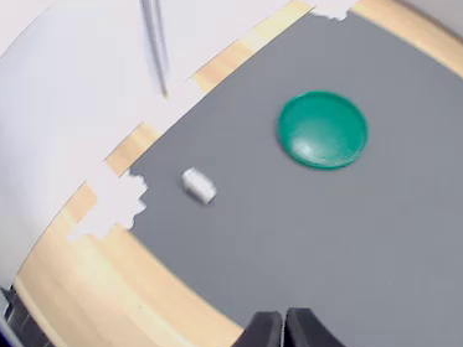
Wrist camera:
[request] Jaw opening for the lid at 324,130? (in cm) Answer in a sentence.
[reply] The real width of the lid at 324,130 is roughly 8.6 cm.
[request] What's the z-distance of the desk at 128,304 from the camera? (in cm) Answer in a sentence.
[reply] The range from the camera to the desk at 128,304 is 22.7 cm.
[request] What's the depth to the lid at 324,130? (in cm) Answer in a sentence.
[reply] The lid at 324,130 sits 33.2 cm from the camera.
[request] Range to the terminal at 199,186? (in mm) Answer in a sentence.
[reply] In this image, the depth of the terminal at 199,186 is roughly 276 mm.
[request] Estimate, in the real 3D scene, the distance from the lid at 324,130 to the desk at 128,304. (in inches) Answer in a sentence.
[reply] A string stretched from the lid at 324,130 to the desk at 128,304 would measure 9.8 in.
